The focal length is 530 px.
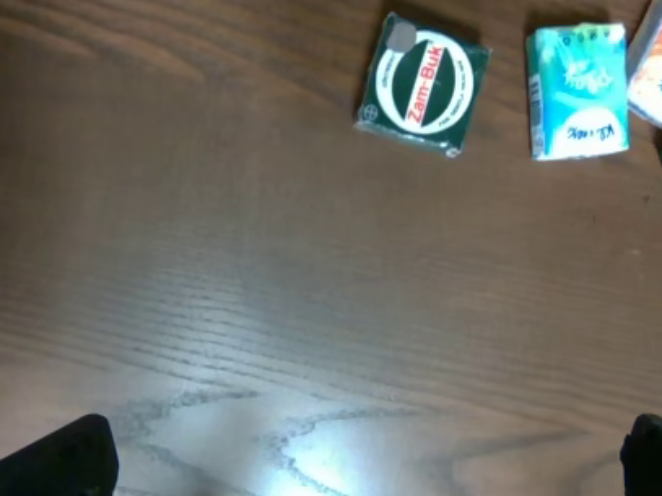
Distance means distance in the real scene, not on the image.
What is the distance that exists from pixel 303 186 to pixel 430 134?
81mm

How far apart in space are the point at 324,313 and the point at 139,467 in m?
0.152

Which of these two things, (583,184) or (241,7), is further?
(583,184)

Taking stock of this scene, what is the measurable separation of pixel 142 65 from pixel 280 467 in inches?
10.17

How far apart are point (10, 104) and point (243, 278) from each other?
0.529 feet

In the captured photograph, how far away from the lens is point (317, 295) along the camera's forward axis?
32.9cm

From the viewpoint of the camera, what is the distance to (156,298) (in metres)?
0.323

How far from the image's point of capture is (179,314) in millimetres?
325

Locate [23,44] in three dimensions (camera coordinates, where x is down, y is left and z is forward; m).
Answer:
(-0.112, 0.170, 0.304)

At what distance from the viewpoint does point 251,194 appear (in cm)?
32.0

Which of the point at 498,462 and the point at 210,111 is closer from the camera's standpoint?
the point at 210,111

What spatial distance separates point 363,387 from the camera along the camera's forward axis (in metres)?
0.337

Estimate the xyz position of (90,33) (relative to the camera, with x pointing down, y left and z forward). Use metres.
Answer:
(-0.120, 0.134, 0.305)

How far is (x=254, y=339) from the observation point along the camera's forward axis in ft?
1.081

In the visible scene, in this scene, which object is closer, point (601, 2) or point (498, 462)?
point (601, 2)

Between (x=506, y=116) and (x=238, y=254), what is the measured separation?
0.185 m

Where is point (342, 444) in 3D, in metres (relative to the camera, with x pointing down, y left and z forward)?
(0.128, -0.008, 0.341)

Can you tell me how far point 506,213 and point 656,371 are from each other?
157 millimetres

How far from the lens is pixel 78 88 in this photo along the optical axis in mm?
308

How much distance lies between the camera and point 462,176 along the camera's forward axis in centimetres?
32.6

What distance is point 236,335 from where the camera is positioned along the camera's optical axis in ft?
1.078
